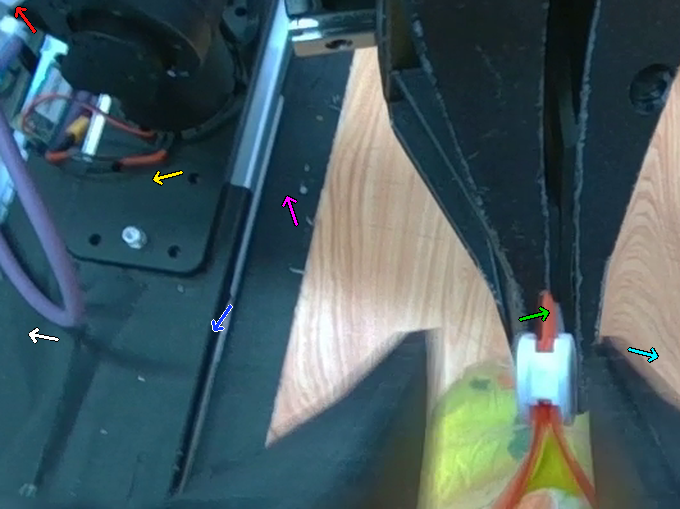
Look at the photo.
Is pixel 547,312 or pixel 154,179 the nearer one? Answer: pixel 547,312
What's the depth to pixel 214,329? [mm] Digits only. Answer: 434
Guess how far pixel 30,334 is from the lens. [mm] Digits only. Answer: 442
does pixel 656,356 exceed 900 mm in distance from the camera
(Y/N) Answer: N
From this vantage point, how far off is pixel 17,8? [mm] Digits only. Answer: 352
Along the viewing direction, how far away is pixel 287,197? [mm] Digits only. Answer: 452
